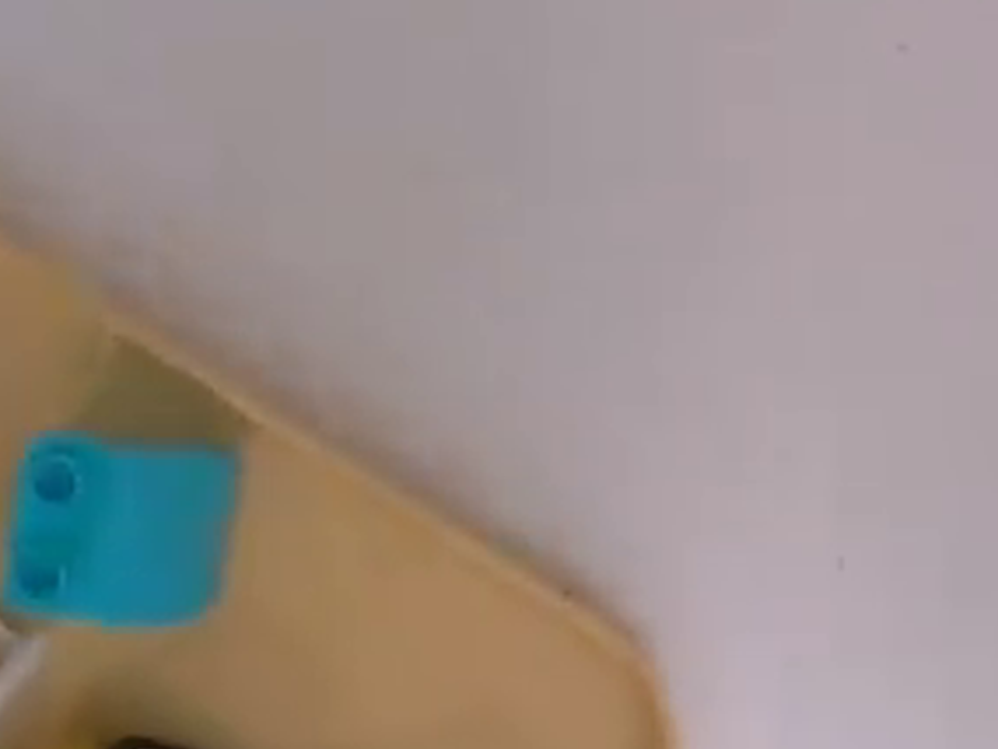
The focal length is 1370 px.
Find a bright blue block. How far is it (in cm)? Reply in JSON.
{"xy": [124, 530], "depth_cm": 24.6}
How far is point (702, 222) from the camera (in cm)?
29.0
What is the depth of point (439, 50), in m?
0.287
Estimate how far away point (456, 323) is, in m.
0.284
